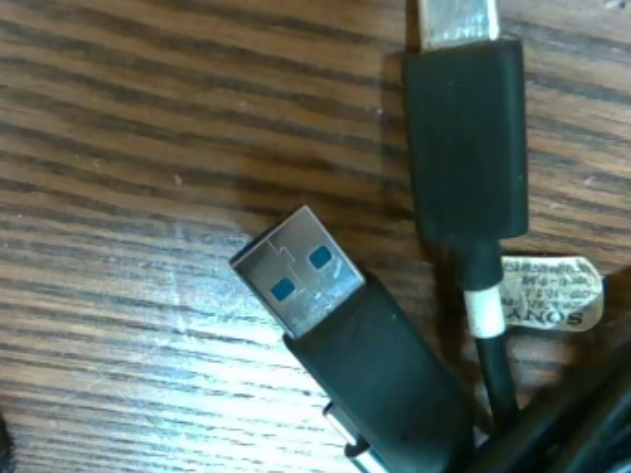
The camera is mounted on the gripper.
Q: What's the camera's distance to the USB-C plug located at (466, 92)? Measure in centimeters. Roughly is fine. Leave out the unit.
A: 7
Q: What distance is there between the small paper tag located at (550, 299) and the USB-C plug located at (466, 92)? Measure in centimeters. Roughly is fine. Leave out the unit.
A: 3
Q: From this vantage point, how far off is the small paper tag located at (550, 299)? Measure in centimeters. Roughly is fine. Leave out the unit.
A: 8
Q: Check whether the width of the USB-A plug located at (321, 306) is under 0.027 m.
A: Yes
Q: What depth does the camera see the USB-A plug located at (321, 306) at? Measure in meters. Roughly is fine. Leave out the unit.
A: 0.08
